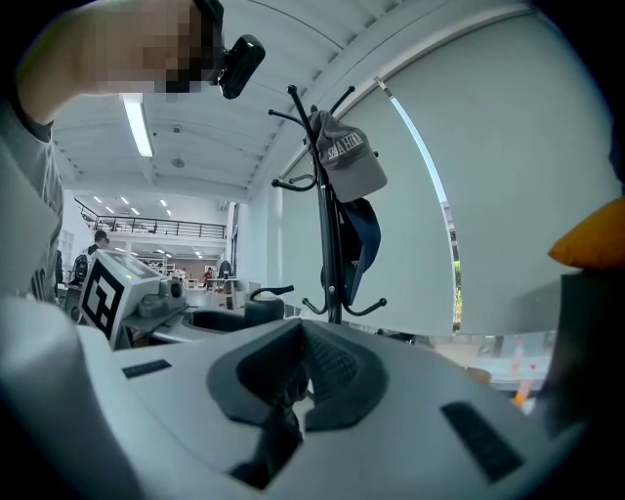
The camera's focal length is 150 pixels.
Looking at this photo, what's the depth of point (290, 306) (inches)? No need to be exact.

71

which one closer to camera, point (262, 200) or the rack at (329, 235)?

rack at (329, 235)

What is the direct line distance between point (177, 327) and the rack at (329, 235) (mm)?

305

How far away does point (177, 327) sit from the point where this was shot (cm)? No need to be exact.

10

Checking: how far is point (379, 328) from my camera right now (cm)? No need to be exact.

78

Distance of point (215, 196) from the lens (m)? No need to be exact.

2.42

